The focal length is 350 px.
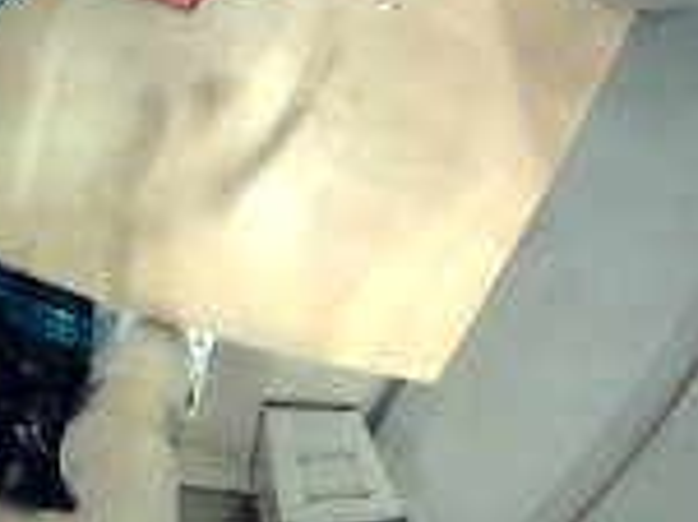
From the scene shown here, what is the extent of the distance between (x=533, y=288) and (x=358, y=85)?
28.69 inches

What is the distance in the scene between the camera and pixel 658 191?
0.551 m

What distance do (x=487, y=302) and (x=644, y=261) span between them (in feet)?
1.493

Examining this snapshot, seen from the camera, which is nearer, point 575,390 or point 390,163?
point 390,163

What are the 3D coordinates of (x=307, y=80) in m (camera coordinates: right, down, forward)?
(-0.041, -0.150, 0.280)

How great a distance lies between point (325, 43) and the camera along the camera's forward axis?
0.271 metres

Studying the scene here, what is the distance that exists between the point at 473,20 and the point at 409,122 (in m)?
0.123

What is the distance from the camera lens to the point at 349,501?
92.9 cm

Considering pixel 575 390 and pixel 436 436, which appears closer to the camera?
pixel 575 390

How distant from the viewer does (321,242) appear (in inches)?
13.24

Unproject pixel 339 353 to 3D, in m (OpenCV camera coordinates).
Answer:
(-0.013, 0.103, 0.388)

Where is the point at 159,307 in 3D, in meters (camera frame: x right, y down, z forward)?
(-0.184, 0.042, 0.324)

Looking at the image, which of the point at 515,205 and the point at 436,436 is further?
the point at 436,436

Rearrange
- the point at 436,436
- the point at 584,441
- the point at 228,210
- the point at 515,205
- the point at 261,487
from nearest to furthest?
the point at 228,210
the point at 515,205
the point at 584,441
the point at 436,436
the point at 261,487

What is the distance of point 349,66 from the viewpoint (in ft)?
0.925

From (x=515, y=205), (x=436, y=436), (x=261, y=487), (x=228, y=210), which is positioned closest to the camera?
(x=228, y=210)

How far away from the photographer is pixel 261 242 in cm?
32.4

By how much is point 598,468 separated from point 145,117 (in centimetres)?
89.8

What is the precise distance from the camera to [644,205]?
575 millimetres

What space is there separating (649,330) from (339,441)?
1001mm

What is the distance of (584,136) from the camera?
766 mm

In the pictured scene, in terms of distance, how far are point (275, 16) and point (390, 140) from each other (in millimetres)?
148

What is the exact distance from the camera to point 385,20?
27.1cm
